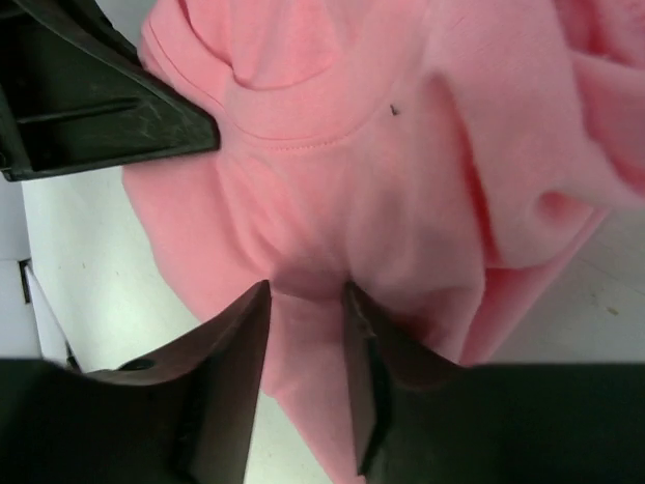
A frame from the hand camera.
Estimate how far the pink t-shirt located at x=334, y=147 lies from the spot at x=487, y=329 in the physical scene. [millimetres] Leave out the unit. 75
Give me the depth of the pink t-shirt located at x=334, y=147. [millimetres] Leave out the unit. 138
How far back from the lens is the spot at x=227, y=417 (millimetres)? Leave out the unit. 89
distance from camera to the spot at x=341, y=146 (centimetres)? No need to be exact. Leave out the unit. 14
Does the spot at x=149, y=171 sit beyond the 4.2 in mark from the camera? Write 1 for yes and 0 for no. 1
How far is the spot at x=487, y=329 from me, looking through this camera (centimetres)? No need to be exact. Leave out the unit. 12
